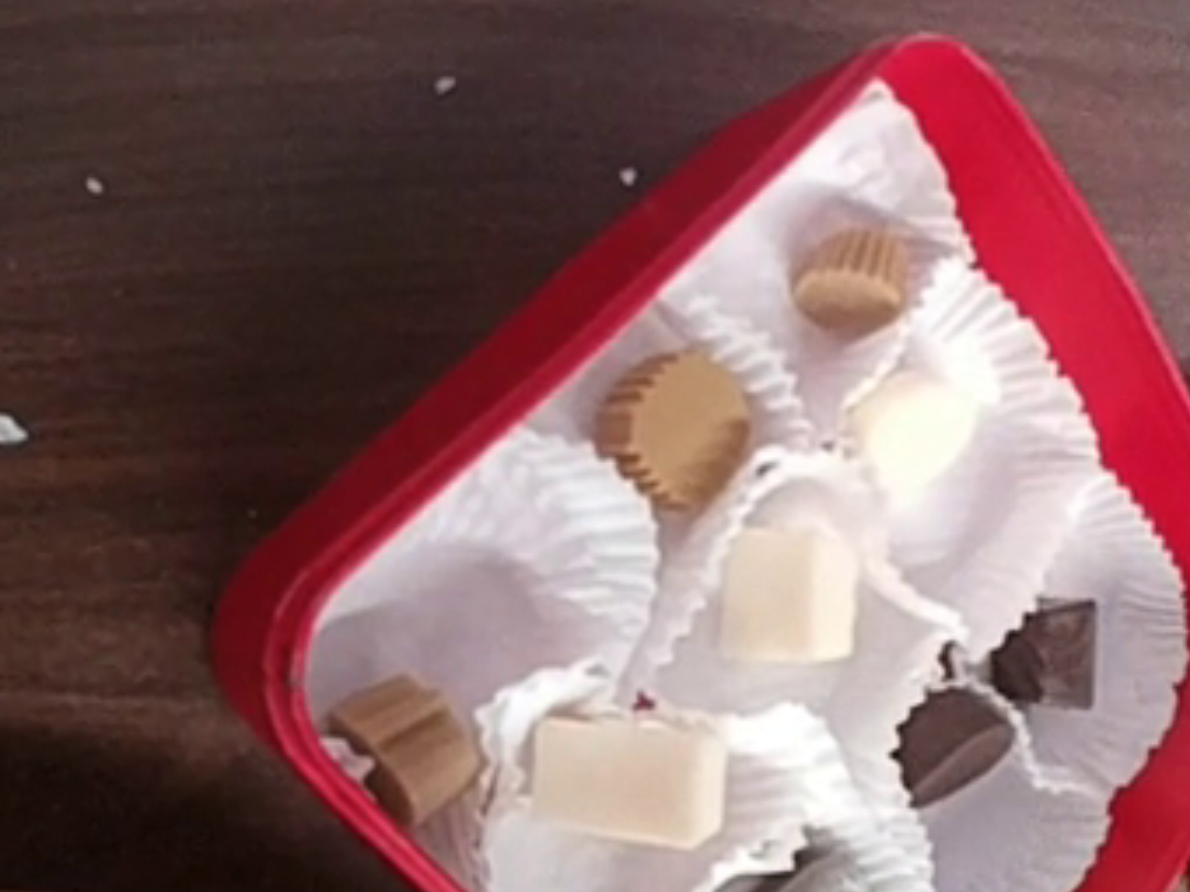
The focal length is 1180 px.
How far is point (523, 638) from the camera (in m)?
0.21
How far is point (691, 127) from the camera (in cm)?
25.5
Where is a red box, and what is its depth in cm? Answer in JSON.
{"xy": [1037, 243], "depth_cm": 23.5}
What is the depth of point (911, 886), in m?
0.23
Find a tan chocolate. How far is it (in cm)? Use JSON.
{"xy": [673, 418], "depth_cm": 22.2}
